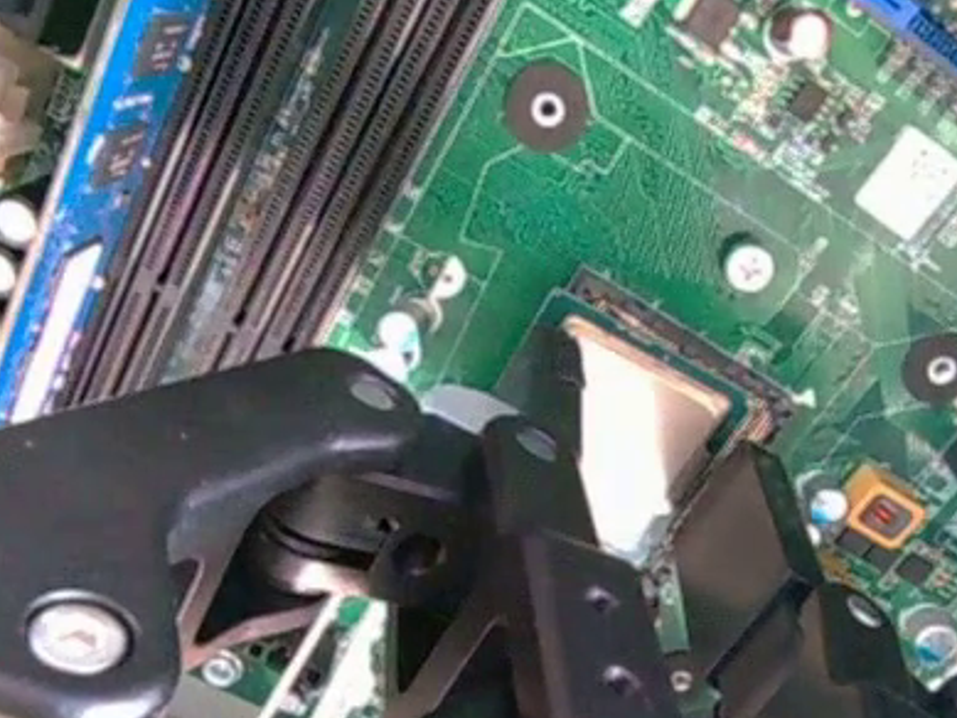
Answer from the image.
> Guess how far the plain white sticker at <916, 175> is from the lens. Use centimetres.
Approx. 14.4 centimetres.
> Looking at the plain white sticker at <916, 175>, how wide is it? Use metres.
Approx. 0.012 metres.
